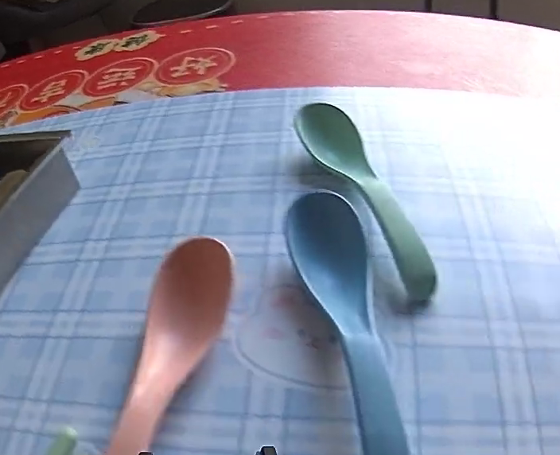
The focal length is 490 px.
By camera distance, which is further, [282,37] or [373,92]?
[282,37]

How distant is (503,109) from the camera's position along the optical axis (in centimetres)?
34.0

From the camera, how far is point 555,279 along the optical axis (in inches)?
8.58

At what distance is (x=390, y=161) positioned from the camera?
0.291 meters

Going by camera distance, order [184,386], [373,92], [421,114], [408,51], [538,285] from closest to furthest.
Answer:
1. [184,386]
2. [538,285]
3. [421,114]
4. [373,92]
5. [408,51]

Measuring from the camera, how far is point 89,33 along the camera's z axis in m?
1.129

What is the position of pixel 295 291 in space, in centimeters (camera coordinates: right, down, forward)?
(0.7, 2.9, 22.1)

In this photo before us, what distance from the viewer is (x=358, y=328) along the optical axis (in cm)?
18.4

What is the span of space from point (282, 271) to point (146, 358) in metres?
0.077

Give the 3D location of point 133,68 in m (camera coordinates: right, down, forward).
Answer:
(-0.134, -0.161, 0.448)

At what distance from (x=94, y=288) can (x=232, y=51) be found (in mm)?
295

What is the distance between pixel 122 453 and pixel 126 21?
4.133 feet

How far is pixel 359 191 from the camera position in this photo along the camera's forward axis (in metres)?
0.247

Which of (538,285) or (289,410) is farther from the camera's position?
(538,285)

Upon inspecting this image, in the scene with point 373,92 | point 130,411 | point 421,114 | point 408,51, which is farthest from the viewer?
point 408,51

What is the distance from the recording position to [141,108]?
37.5cm

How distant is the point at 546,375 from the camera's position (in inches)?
7.08

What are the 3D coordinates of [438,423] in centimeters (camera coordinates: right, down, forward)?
(6.2, 7.0, 16.9)

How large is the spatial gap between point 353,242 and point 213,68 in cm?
26.2

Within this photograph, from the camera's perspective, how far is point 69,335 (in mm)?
213

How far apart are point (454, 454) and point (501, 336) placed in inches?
2.39

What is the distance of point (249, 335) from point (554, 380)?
0.442 feet
